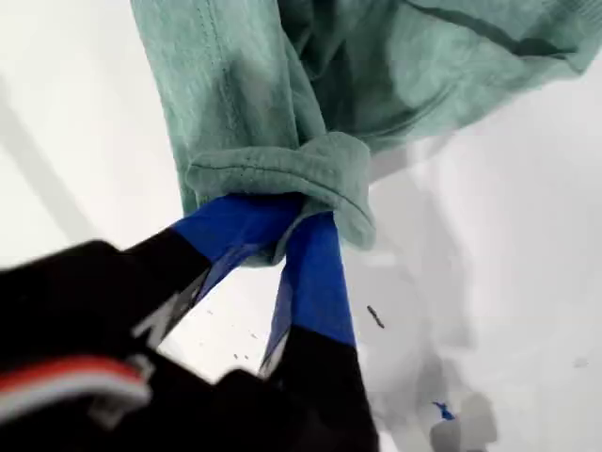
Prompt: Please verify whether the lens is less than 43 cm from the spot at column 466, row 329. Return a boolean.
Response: true

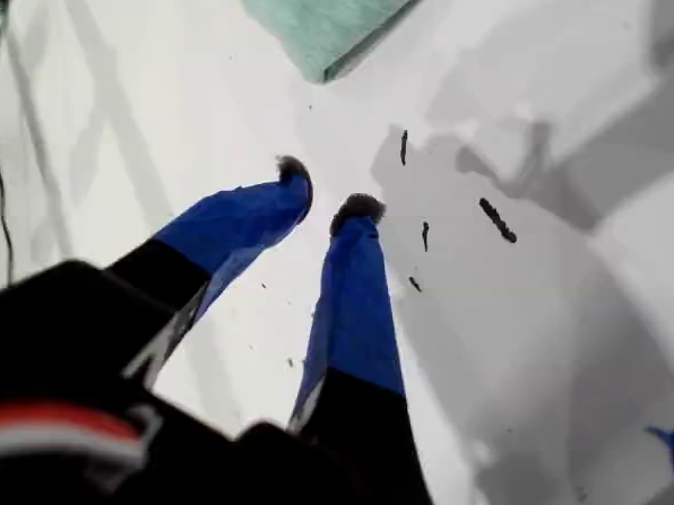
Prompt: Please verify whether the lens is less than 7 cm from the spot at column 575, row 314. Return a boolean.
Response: false

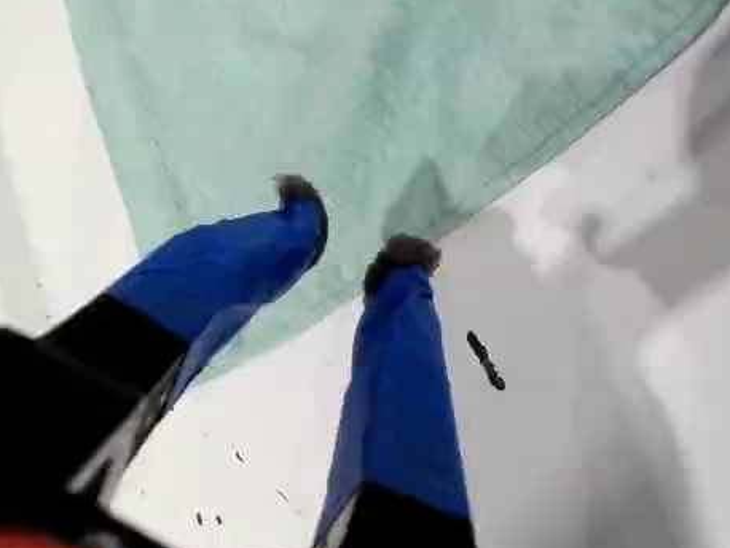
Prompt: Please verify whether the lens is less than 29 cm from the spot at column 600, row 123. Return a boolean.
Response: true

